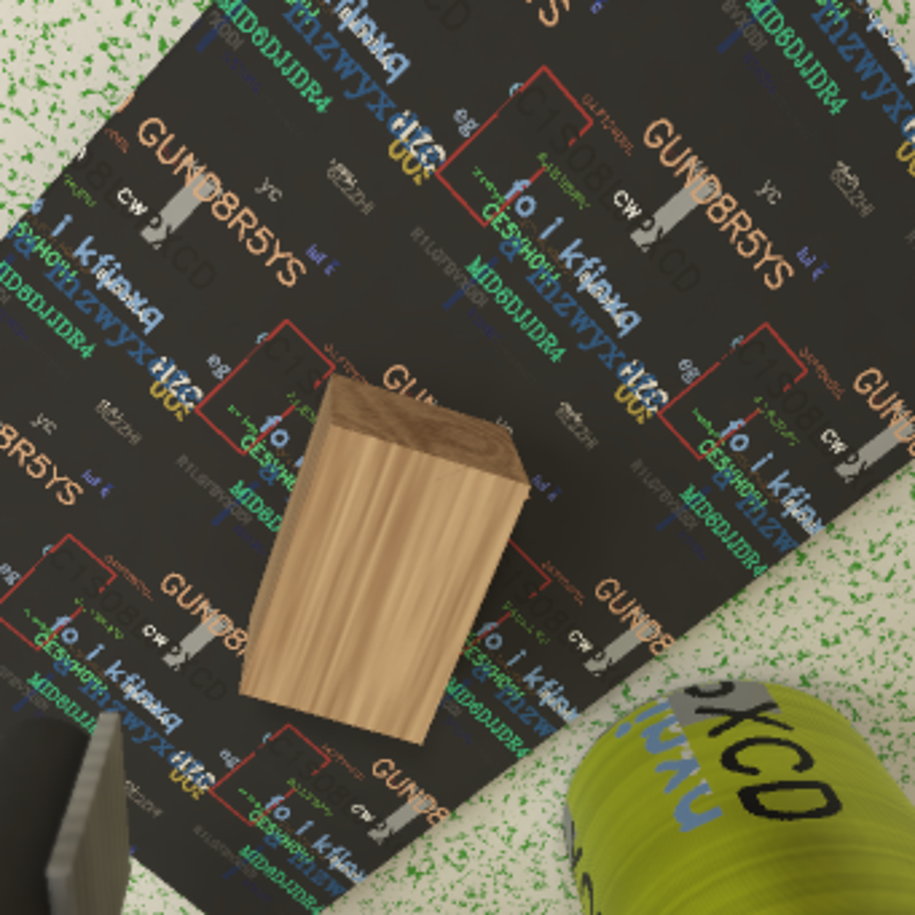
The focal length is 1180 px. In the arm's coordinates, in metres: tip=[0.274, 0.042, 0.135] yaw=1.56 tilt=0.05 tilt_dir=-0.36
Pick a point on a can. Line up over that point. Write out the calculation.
Can: pixel (771, 881)
Where the gripper would land: (462, 510)
Error right in the picture ≈ 0.050 m
Error up in the picture ≈ -0.056 m
Picture right, in the arm's axes = (cos(yaw), sin(yaw)) = (cos(1.56), sin(1.56)) = (0.011, 1.000)
Picture up, in the arm's axes = (-sin(yaw), cos(yaw)) = (-1.000, 0.011)
Move = error right × picture right + error up × picture up = 0.050 × (0.011, 1.000) + (-0.056) × (-1.000, 0.011) = (0.057, 0.049) m
Goal = tip + move = (0.274, 0.042) + (0.057, 0.049) = (0.331, 0.091) m
Distance to move = √(0.057² + 0.049²) = 0.075 m
Lined up to begin with (within 0.02 m)? 0.075 ≥ 0.02, so no
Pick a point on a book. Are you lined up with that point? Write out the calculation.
Book: pixel (460, 232)
Where the gripper would land: (462, 510)
Error right in the picture ≈ 0.002 m
Error up in the picture ≈ 0.038 m
Picture right, in the arm's axes = (cos(yaw), sin(yaw)) = (cos(1.56), sin(1.56)) = (0.011, 1.000)
Picture up, in the arm's axes = (-sin(yaw), cos(yaw)) = (-1.000, 0.011)
Move = error right × picture right + error up × picture up = 0.002 × (0.011, 1.000) + 0.038 × (-1.000, 0.011) = (-0.038, 0.002) m
Goal = tip + move = (0.274, 0.042) + (-0.038, 0.002) = (0.236, 0.044) m
Distance to move = √((-0.038)² + 0.002²) = 0.038 m
Lined up (within 0.02 m)? 0.038 ≥ 0.02, so no
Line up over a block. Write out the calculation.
Block: pixel (382, 559)
Where the gripper would land: (462, 510)
Error right in the picture ≈ -0.012 m
Error up in the picture ≈ -0.008 m
Picture right, in the arm's axes = (cos(yaw), sin(yaw)) = (cos(1.56), sin(1.56)) = (0.011, 1.000)
Picture up, in the arm's axes = (-sin(yaw), cos(yaw)) = (-1.000, 0.011)
Move = error right × picture right + error up × picture up = -0.012 × (0.011, 1.000) + (-0.008) × (-1.000, 0.011) = (0.008, -0.012) m
Goal = tip + move = (0.274, 0.042) + (0.008, -0.012) = (0.282, 0.030) m
Distance to move = √(0.008² + (-0.012)²) = 0.014 m
Lined up to begin with (within 0.02 m)? 0.014 < 0.02, so yes
